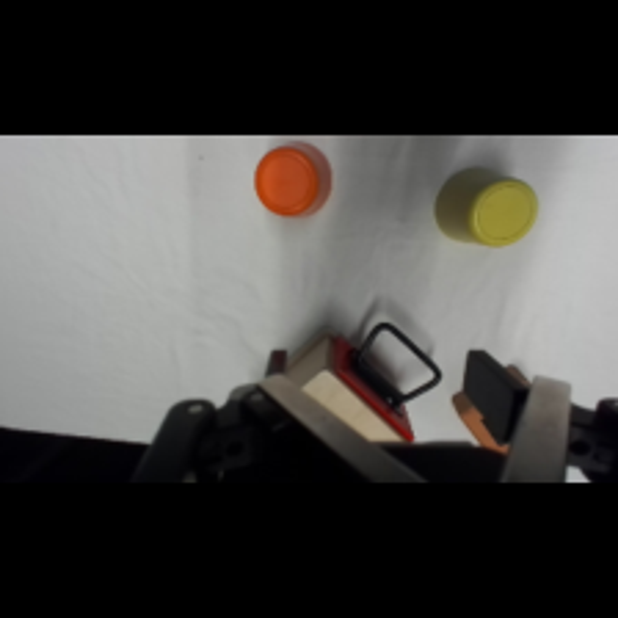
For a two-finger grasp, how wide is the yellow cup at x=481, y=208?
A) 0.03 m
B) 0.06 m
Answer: B)
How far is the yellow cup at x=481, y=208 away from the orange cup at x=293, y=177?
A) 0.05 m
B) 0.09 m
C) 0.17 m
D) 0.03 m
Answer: C)
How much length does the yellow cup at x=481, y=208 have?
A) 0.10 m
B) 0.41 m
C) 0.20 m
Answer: A)
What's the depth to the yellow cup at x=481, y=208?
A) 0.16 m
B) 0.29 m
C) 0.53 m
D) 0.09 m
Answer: B)
